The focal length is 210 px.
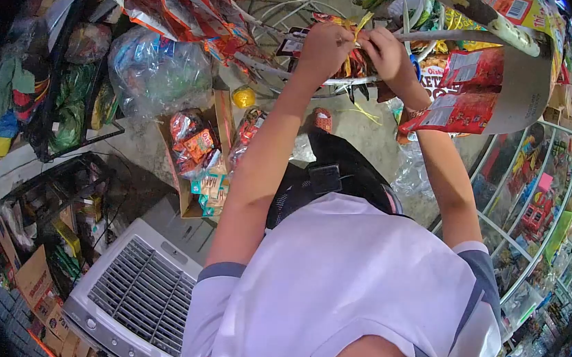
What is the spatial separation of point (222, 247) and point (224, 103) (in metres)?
1.011

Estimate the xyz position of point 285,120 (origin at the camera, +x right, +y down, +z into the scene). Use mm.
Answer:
(0, -87, 311)

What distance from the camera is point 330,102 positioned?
121.9 centimetres

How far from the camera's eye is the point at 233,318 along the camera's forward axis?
6.11 inches

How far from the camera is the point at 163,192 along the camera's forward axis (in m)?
1.431

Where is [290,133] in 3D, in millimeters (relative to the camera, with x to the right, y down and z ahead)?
(6, -69, 319)

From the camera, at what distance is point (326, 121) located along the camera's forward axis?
4.050ft

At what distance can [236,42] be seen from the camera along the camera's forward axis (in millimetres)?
367

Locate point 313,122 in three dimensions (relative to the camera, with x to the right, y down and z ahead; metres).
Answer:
(0.165, -0.342, 1.260)

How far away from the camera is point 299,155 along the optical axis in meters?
1.327

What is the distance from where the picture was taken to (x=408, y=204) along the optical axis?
1531 millimetres

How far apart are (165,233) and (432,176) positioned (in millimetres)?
1265

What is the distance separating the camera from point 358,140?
4.094 feet

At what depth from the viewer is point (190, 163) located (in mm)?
1092
